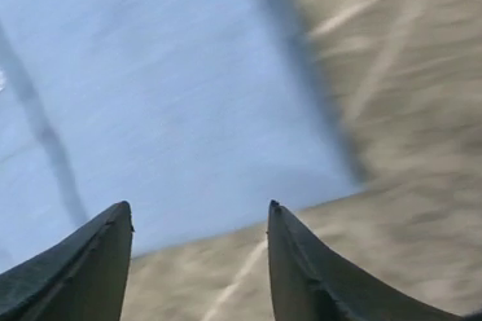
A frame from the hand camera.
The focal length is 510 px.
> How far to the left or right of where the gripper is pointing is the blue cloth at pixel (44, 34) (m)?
It comes to 0.069 m to the left.
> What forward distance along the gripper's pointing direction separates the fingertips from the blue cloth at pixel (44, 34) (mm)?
Around 99 mm forward.
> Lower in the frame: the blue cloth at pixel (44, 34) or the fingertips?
The fingertips are lower in the frame.
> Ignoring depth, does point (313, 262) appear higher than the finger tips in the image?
No.
